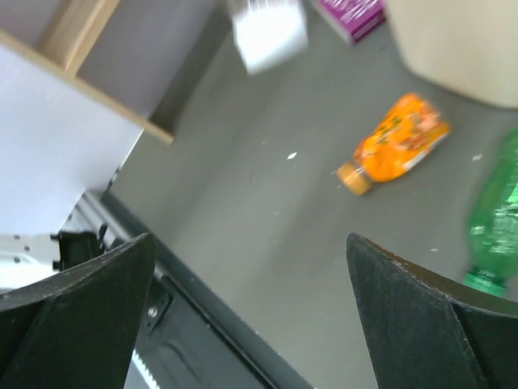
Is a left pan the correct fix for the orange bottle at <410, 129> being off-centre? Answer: no
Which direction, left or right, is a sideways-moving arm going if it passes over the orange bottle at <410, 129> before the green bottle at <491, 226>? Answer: right
